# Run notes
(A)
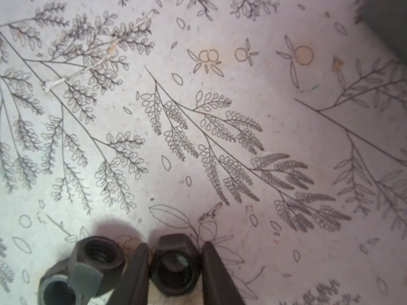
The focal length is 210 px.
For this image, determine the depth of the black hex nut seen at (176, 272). The camera is 97 mm from the black hex nut seen at (176, 272).
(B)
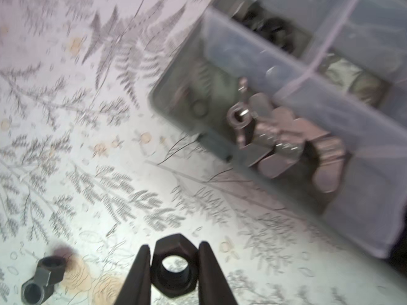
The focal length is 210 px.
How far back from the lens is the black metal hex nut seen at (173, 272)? Looks like 90 mm.
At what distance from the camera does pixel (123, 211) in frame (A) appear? It's about 97 mm away.
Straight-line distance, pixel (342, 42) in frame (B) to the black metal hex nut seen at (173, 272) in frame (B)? Around 199 mm.
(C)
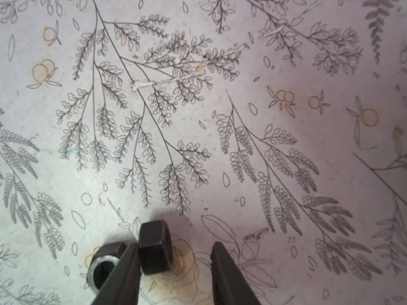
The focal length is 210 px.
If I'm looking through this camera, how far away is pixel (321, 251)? Estimated at 117 mm.
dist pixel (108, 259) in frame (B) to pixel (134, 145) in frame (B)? That's roughly 93 mm.
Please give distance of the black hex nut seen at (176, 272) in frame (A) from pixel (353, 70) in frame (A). approx 117 mm
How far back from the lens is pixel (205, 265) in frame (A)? Roughly 86 mm from the viewpoint.
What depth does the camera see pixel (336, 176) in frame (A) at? The depth is 104 mm.
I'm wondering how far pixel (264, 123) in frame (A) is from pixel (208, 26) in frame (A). 49 mm
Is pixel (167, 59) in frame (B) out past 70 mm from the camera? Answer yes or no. Yes.
